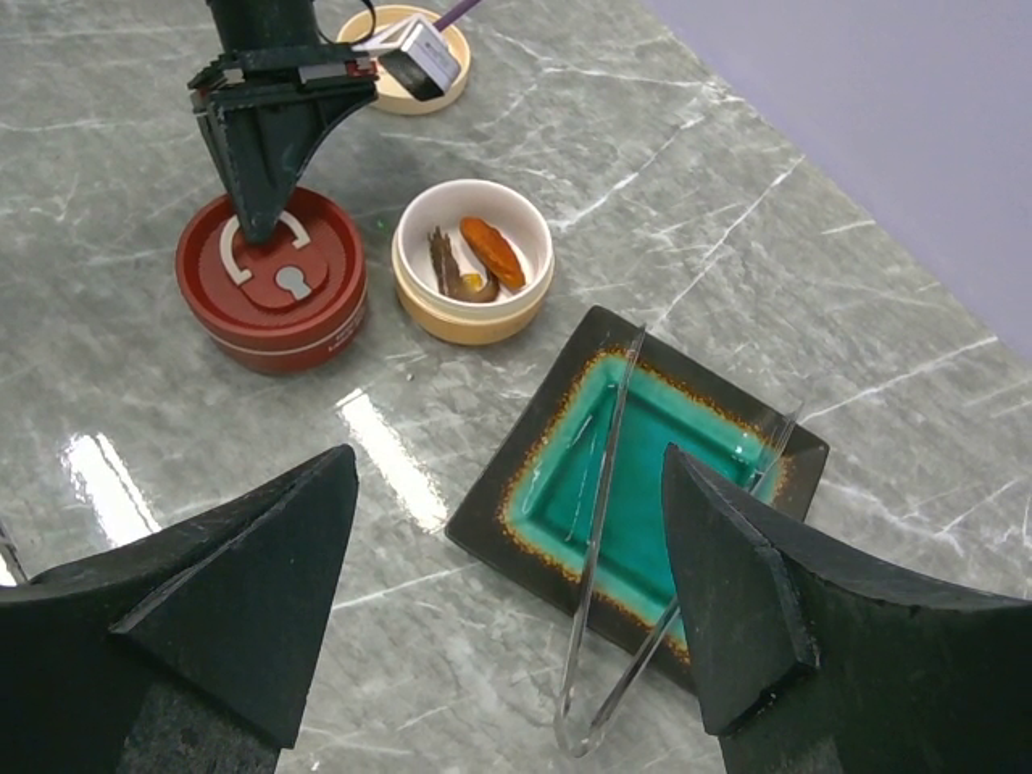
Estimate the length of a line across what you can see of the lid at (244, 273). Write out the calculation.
Real size ≈ 11.2 cm
Opposite edges: (179, 282), (363, 259)
Size in pixels = √((363 - 179)² + (282 - 259)²) = 185 px
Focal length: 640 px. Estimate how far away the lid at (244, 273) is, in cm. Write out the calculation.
Depth = focal length · real size / size in pixels = 640 · 11.2 / 185 = 38.7 cm
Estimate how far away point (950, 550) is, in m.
0.472
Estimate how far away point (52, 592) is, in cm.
6.6
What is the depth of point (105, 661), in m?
0.063
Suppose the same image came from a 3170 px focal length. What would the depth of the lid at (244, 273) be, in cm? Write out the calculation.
Depth = focal length · real size / size in pixels = 3170 · 11.2 / 185 = 191.9 cm
